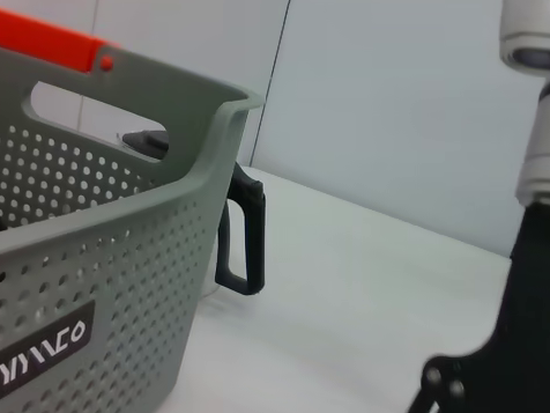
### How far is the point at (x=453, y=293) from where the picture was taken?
28.4 inches

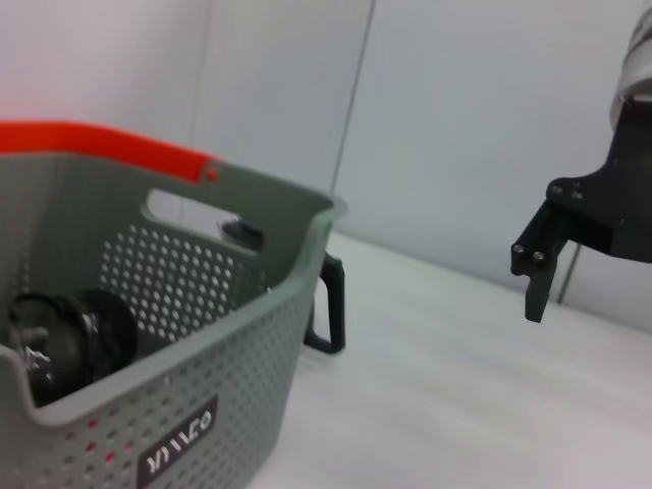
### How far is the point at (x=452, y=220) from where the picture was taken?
36.7 inches

